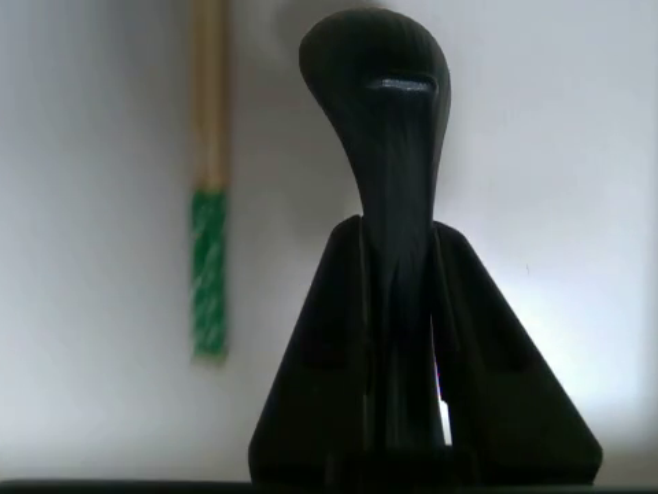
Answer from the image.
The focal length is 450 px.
> I'd like the distance from the camera to pixel [303, 107].
A: 195 millimeters
B: 362 millimeters
A: 195 millimeters
> Next: depth of pixel [239, 398] minus depth of pixel [15, 142].
A: 30 millimeters
B: 45 millimeters
A: 30 millimeters
> how far is pixel [15, 142] from pixel [13, 443] in real life
A: 141 millimeters
B: 74 millimeters
A: 141 millimeters
> quick q: pixel [13, 443] farther from cam than pixel [213, 33]?
A: No
B: Yes
B: Yes
> At what distance from the camera does pixel [568, 319] appear?
A: 304 millimeters
B: 212 millimeters
C: 148 millimeters
D: 435 millimeters
B: 212 millimeters
> What's the camera's distance to pixel [206, 34]?
A: 125 millimeters
B: 188 millimeters
C: 282 millimeters
D: 84 millimeters
B: 188 millimeters
